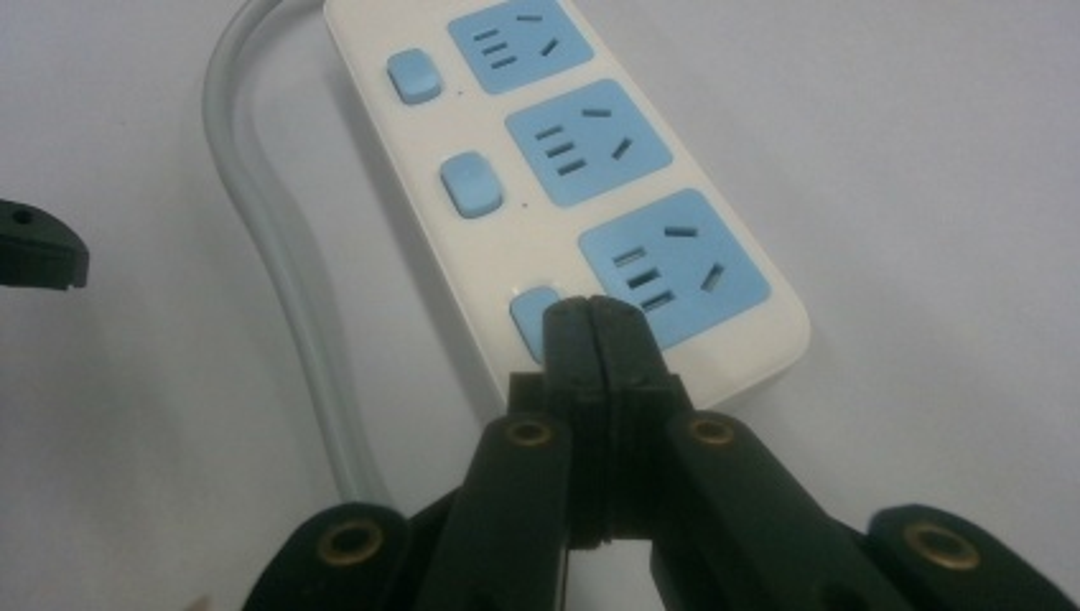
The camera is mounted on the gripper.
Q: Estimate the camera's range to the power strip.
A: 137 millimeters
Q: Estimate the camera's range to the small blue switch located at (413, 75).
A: 153 millimeters
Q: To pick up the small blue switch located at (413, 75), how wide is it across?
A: 12 millimeters
